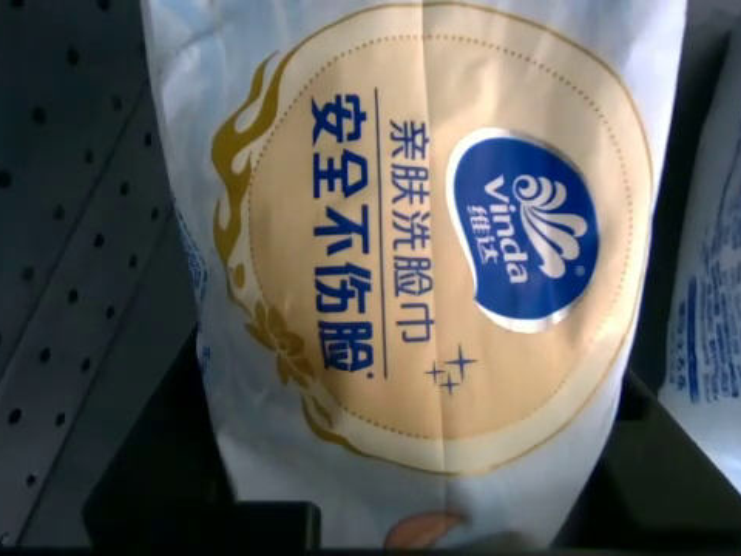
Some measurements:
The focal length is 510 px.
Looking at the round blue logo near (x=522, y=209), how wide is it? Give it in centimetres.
1.9 centimeters.
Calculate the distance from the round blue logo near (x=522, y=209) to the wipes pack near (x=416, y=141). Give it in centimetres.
1.7 centimeters.
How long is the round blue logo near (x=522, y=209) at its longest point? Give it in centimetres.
2.8 centimeters.
